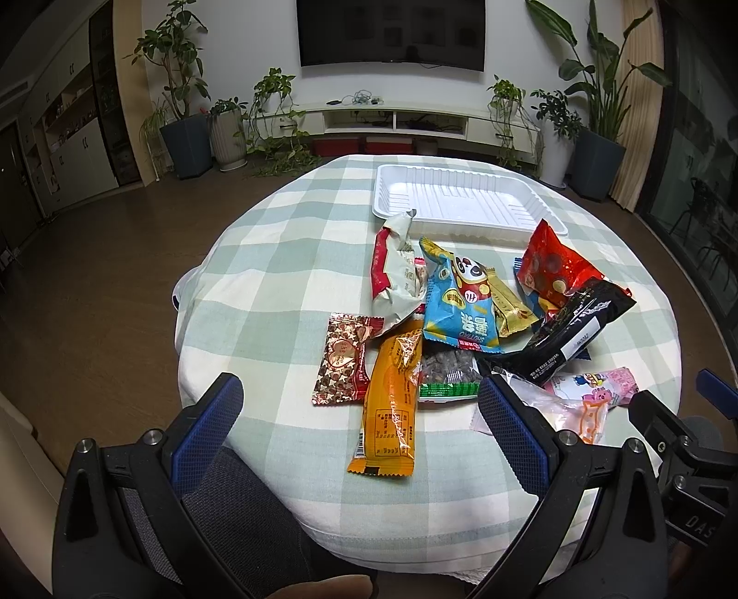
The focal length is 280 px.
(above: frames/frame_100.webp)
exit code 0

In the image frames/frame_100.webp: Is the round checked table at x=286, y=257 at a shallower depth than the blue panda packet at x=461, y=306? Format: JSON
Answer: {"estimate": false}
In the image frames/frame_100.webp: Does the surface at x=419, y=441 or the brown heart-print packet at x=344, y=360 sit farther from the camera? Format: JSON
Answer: {"estimate": "brown heart-print packet at x=344, y=360"}
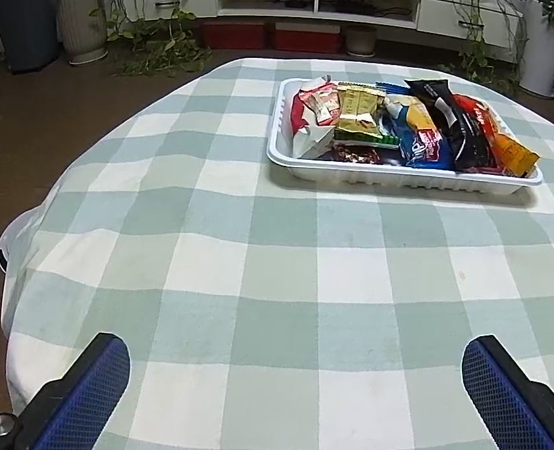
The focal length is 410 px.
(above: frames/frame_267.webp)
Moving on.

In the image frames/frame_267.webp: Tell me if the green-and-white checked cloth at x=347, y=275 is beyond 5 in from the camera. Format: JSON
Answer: {"estimate": true}
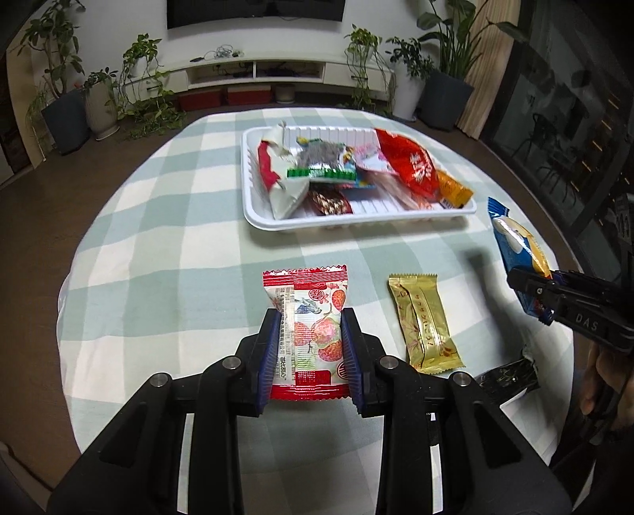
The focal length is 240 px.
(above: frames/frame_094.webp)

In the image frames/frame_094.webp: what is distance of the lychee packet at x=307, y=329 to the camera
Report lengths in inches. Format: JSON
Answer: {"estimate_in": 4.5}
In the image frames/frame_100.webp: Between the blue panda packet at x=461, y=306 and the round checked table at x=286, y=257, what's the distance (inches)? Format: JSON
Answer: {"estimate_in": 7.9}
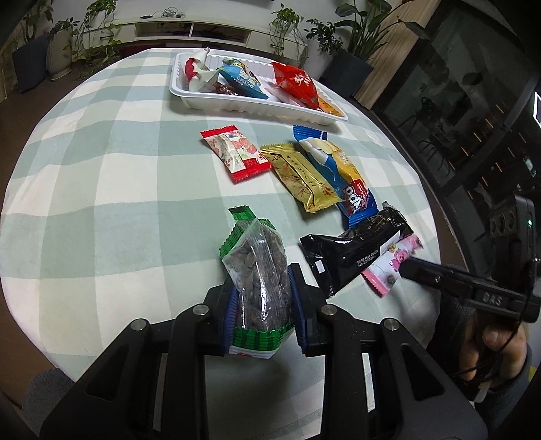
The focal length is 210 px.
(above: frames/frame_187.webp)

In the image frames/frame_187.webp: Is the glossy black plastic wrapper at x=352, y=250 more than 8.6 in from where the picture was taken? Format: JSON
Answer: {"estimate": false}
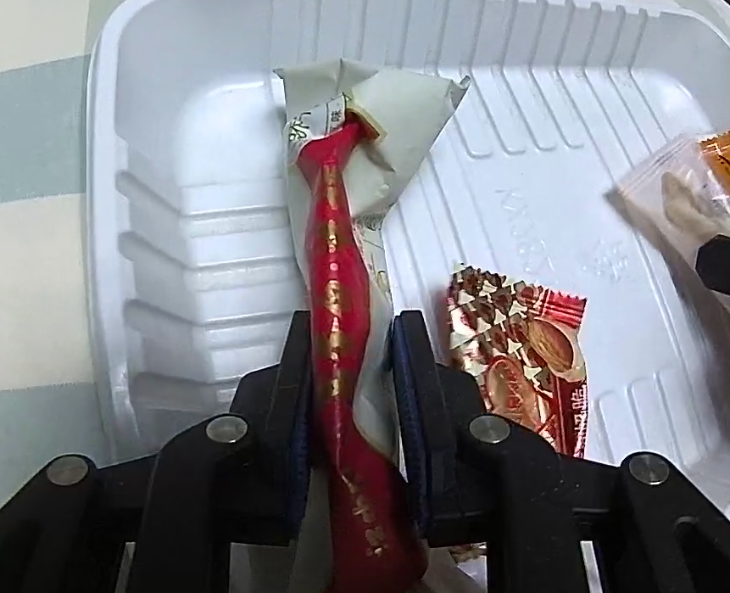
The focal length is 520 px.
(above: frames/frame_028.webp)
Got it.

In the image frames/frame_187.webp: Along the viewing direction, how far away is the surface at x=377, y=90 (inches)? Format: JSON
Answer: {"estimate_in": 74.5}
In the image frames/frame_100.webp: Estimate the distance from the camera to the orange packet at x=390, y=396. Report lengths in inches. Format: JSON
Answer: {"estimate_in": 7.0}
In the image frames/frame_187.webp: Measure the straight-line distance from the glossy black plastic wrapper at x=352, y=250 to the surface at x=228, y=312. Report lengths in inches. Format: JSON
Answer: {"estimate_in": 4.7}
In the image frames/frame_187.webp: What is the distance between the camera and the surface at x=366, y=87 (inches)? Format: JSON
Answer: {"estimate_in": 75.5}
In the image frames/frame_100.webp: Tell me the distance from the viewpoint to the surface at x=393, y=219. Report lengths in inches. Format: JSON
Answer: {"estimate_in": 12.0}
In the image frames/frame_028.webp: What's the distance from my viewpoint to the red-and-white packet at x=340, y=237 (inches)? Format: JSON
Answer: {"estimate_in": 3.8}
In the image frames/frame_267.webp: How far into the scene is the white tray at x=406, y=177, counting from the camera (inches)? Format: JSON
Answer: {"estimate_in": 14.1}
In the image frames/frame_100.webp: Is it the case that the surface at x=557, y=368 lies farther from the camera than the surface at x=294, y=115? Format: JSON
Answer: {"estimate": false}
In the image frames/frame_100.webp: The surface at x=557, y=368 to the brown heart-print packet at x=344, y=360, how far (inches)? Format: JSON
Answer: {"estimate_in": 6.5}
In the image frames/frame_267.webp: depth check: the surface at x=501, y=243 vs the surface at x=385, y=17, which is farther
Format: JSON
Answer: {"estimate": "surface at x=385, y=17"}
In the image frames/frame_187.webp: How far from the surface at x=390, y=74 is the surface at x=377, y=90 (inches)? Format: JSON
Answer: {"estimate_in": 11.0}
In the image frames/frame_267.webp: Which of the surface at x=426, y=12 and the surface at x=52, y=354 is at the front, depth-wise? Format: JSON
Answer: {"estimate": "surface at x=52, y=354"}
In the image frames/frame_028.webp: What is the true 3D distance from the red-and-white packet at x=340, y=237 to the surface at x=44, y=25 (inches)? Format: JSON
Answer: {"estimate_in": 5.7}
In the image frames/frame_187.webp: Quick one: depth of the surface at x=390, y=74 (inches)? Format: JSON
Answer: {"estimate_in": 66.0}
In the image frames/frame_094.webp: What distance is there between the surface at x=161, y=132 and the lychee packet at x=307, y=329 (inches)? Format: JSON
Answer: {"estimate_in": 70.9}
